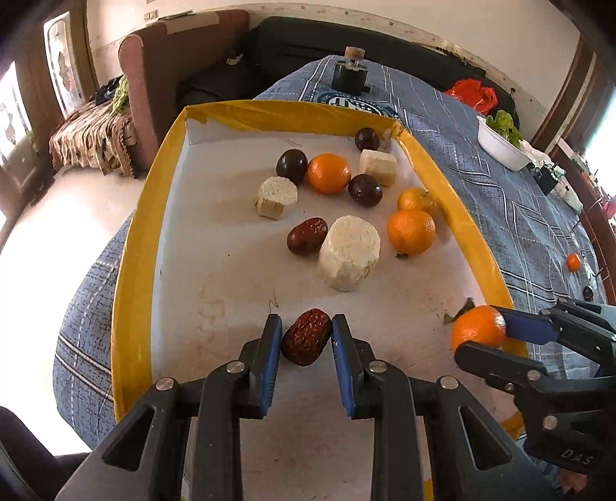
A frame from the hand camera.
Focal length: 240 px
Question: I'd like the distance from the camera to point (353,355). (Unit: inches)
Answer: approximately 3.4 in

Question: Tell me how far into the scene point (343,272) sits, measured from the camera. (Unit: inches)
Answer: approximately 5.2 in

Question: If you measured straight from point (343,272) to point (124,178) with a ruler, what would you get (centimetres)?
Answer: approximately 171.9 cm

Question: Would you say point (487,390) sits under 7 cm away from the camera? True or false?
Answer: false

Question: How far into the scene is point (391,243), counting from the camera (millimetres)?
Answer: approximately 166 mm

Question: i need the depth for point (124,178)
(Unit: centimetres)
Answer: approximately 117.4 cm

